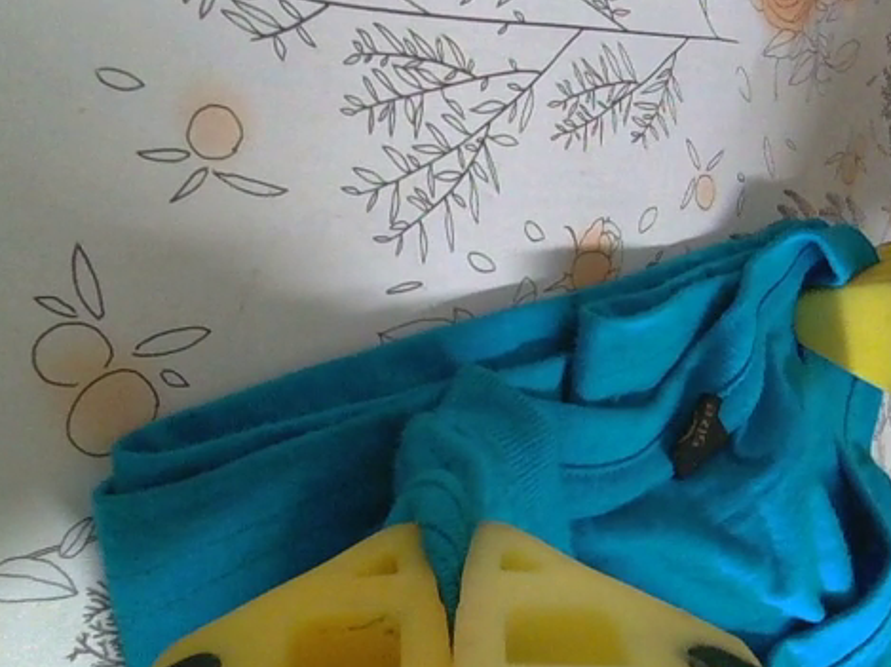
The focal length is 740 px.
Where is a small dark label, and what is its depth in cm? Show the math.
Pixel: (705, 438)
Endpoints: (683, 478), (719, 409)
Apparent span = sqrt((719 - 683)**2 + (478 - 409)**2) = 78 px
Real span ~ 1.8 cm
Depth = focal length * real span / apparent span = 740 * 1.8 / 78 = 17.1 cm
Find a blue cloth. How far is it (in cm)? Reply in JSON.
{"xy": [536, 419], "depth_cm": 13.0}
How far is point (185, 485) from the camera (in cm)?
10.5
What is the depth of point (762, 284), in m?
0.187
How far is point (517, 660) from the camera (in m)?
0.072
